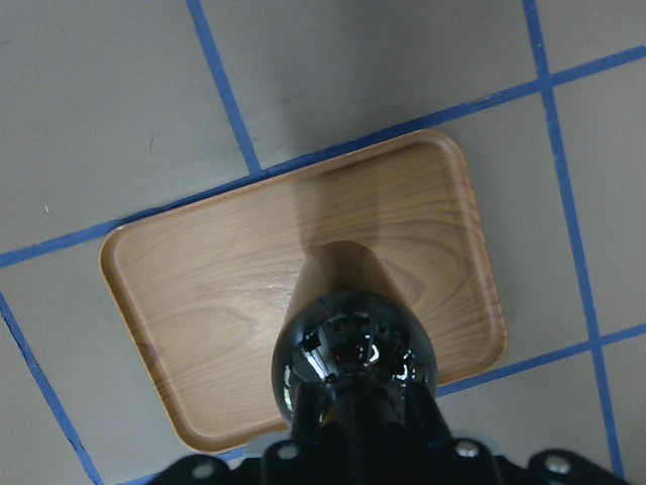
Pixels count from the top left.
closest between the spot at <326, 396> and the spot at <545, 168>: the spot at <326, 396>
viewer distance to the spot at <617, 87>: 37.8cm
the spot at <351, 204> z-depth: 39.0cm
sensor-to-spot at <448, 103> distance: 37.5cm
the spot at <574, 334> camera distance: 43.1cm
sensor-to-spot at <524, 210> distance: 40.0cm
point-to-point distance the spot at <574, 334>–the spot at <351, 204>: 24.2cm
